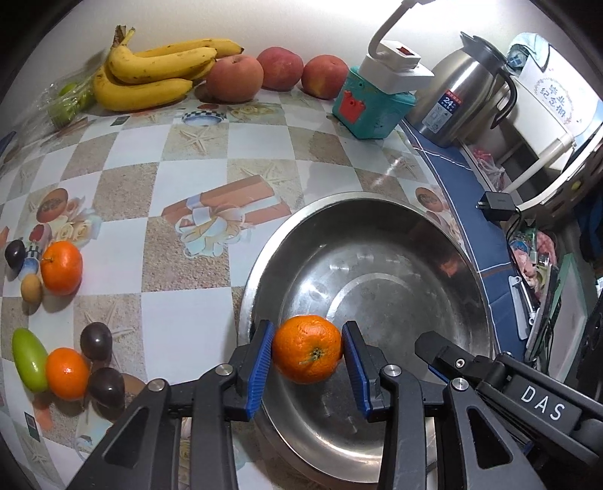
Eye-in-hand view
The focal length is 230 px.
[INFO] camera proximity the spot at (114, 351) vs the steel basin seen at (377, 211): spot at (114, 351)
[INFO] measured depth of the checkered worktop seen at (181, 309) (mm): 137
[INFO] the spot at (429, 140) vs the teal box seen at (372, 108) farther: spot at (429, 140)
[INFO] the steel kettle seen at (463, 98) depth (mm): 267
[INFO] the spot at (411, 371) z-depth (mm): 169
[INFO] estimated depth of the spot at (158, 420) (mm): 46
